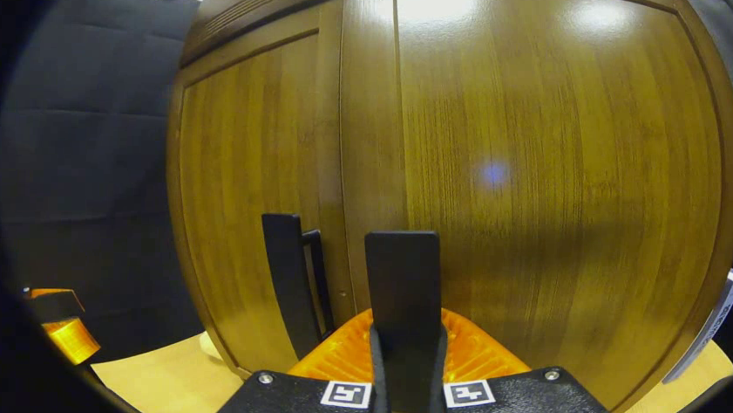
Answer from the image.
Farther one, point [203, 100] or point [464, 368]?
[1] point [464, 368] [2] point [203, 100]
[2]
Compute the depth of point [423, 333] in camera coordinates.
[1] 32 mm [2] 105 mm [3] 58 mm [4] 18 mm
[2]
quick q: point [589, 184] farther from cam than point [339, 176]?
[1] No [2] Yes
[1]
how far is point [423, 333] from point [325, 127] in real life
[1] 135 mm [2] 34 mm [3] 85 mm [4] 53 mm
[1]
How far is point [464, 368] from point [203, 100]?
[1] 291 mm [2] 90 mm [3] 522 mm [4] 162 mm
[1]
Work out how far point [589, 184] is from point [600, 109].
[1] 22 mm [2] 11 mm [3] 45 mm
[3]
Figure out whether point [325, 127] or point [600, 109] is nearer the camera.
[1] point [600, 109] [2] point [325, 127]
[1]
